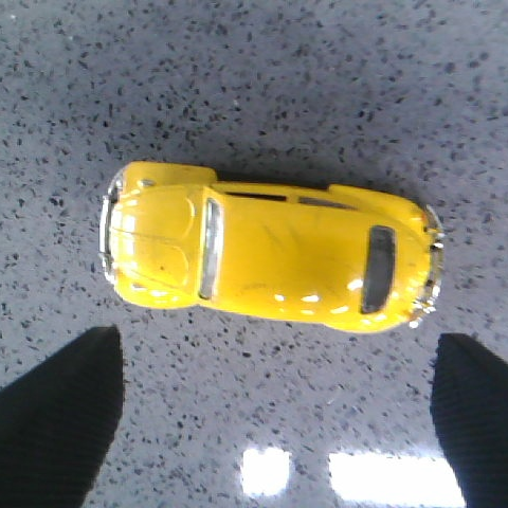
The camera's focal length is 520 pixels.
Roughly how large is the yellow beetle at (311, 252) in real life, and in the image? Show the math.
Physical size: about 11.8 cm
Edges: (99, 227), (442, 269)
Size in the image = sqrt((442 - 99)^2 + (269 - 227)^2) = 346 px
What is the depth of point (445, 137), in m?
0.18
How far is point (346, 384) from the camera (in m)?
0.19
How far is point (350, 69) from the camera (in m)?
0.18
